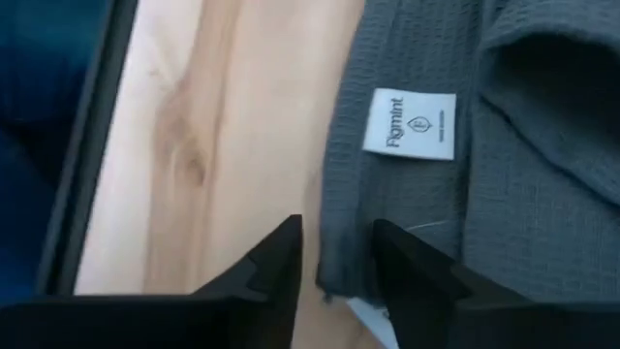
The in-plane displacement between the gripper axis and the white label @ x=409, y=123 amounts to 27 mm right and 32 mm up.
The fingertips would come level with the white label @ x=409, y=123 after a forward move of 23 mm.
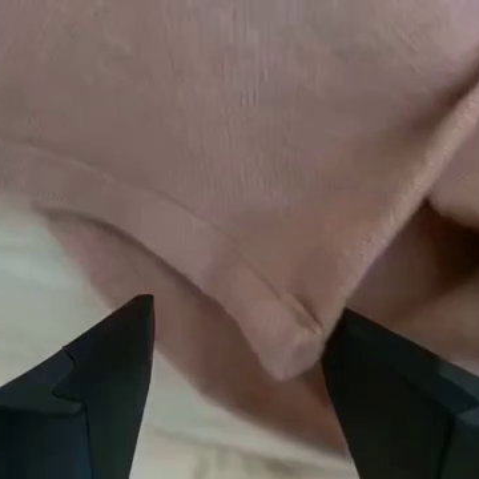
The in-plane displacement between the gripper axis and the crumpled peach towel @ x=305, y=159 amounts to 17 mm right and 37 mm up.
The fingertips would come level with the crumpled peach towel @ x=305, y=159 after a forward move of 16 mm.
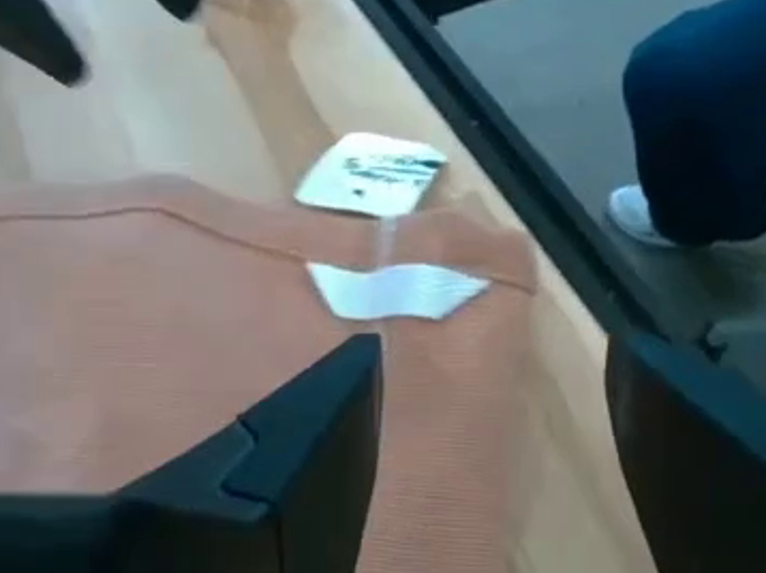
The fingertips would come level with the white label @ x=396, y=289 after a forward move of 84 mm.
